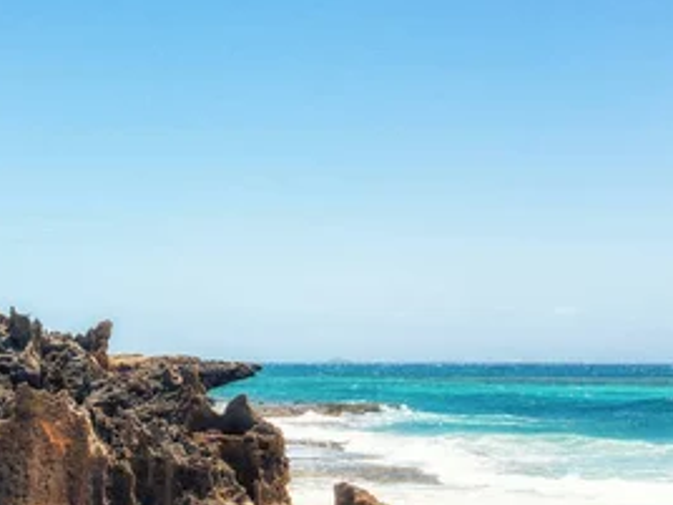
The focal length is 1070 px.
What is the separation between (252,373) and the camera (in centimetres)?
2799

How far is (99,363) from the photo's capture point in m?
15.2

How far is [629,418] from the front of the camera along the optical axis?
52.4 metres

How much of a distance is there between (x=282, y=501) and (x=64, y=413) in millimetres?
3372

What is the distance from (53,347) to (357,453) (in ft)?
63.3

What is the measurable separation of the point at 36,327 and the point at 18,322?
244 millimetres

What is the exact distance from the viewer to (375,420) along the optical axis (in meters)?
49.5

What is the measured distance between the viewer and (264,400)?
6586 cm

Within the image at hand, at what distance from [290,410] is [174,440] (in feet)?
145

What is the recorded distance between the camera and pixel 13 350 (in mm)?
13019

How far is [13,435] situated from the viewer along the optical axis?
9.63 m

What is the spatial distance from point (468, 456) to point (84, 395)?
2094cm

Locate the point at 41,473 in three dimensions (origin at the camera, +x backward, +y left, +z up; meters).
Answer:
(-9.54, 2.71, -2.04)

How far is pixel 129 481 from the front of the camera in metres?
10.2

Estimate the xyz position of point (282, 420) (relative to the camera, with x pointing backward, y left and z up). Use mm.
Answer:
(-48874, 2512, -7696)

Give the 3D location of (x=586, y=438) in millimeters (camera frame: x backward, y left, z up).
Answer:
(-39743, -8745, -6628)

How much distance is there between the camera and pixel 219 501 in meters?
11.0
